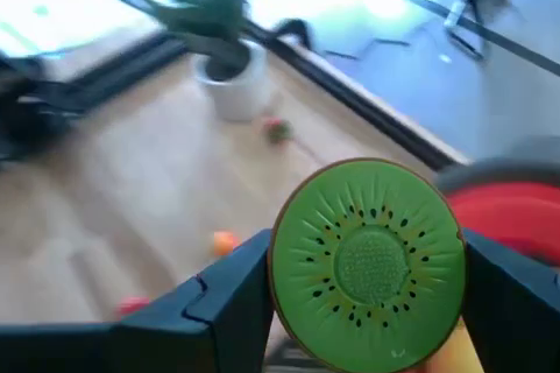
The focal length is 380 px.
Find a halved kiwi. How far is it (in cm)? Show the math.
Pixel: (368, 252)
Edge pixels: (269, 268), (465, 268)
Size in the image = 465 - 269 = 196 px
Physical size ≈ 4.6 cm
Distance = focal length · physical size / size in the image = 380 · 4.6 / 196 = 8.9 cm
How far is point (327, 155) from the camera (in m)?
0.507
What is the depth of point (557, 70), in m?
1.717
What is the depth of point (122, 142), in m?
0.552
